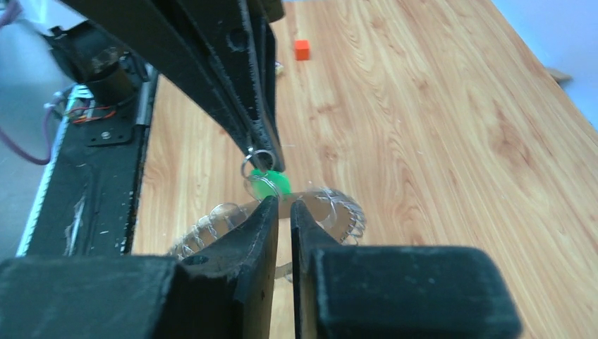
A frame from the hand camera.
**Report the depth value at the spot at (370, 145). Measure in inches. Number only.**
18.3

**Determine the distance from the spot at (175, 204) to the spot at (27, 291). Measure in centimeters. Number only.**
40.4

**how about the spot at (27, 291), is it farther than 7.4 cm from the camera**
Nope.

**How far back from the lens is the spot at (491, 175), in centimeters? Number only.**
43.8

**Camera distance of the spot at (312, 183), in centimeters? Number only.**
42.9

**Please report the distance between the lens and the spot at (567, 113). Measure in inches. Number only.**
19.7

